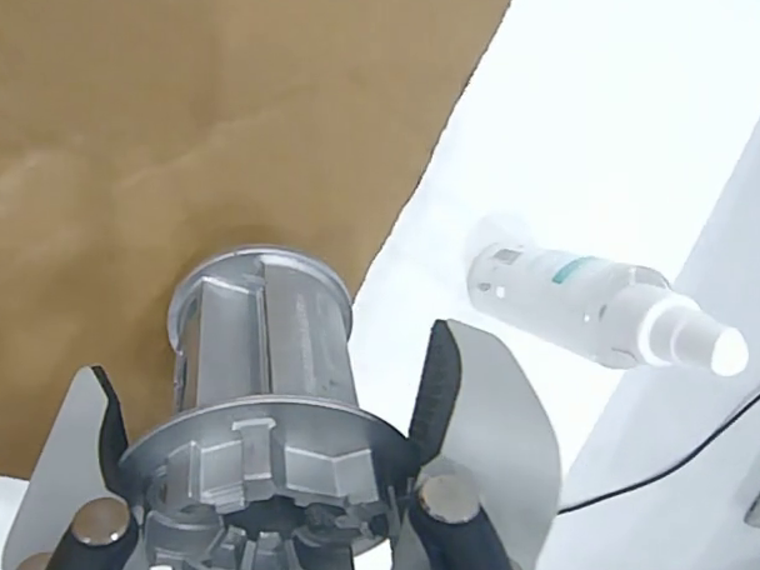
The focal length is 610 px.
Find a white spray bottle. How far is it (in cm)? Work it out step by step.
Pixel: (583, 301)
Edge pixels: (597, 364), (618, 263)
Size in the image = √((618 − 597)² + (364 − 263)²) = 103 px
Actual size ≈ 3.9 cm
Distance from the camera = focal length × actual size / size in the image = 610 × 3.9 / 103 = 23.1 cm
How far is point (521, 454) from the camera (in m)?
0.092
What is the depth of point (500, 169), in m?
0.302
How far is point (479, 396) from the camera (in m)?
0.097
